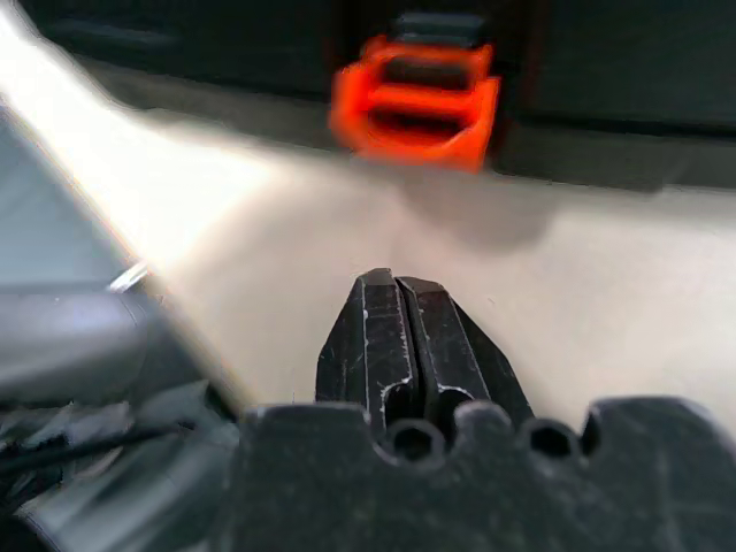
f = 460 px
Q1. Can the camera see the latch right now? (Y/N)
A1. Y

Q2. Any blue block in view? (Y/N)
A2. N

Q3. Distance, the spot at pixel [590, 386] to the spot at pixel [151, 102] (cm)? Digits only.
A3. 14.0

